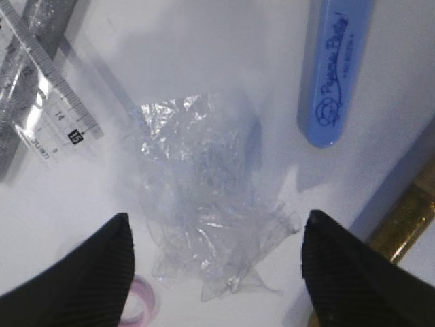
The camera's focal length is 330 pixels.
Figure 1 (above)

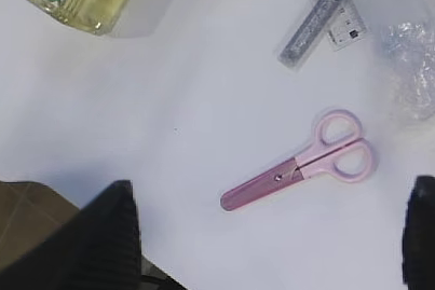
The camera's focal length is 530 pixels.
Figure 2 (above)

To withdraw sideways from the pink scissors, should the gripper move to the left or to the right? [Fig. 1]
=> right
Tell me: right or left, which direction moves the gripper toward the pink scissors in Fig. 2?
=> right
